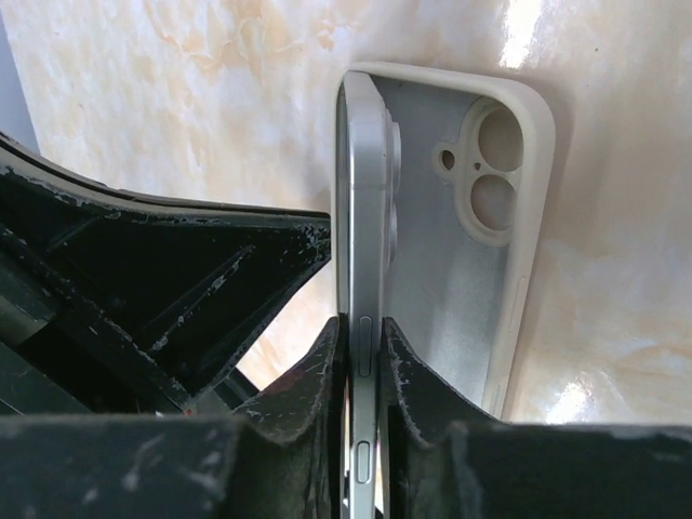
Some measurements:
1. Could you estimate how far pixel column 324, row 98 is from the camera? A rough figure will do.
~0.17 m.
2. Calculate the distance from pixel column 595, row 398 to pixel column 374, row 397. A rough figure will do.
~0.07 m.
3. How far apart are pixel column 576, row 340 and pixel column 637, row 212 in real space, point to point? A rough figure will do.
~0.04 m.
